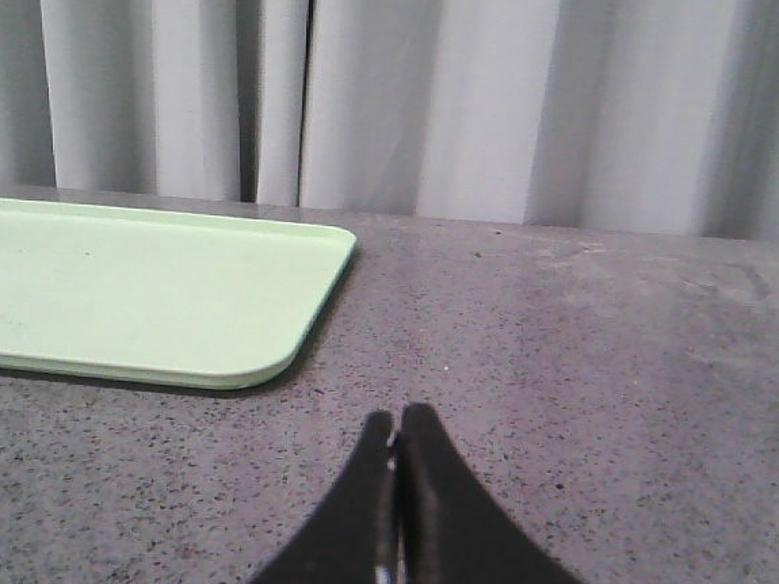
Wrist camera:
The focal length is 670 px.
end effector tip to the green tray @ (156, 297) distance = 35.5 cm.
